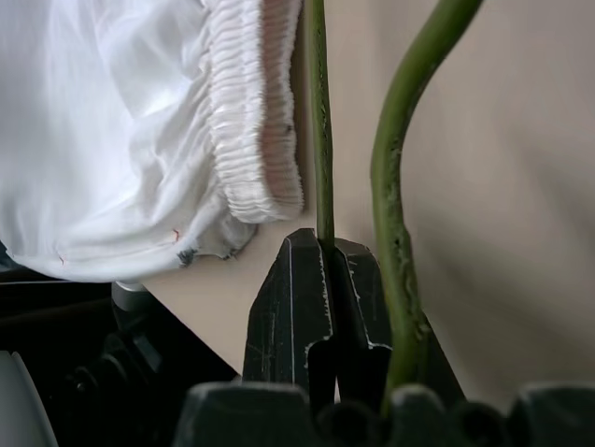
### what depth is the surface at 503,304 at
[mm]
91 mm.

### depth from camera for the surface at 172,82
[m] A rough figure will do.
Somewhere near 0.14 m.

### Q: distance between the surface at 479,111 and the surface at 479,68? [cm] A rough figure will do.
Approximately 1 cm.

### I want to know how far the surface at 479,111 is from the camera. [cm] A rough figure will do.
Roughly 9 cm.

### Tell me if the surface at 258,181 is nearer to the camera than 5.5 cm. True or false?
False.

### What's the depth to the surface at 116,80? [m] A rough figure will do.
Depth: 0.17 m.

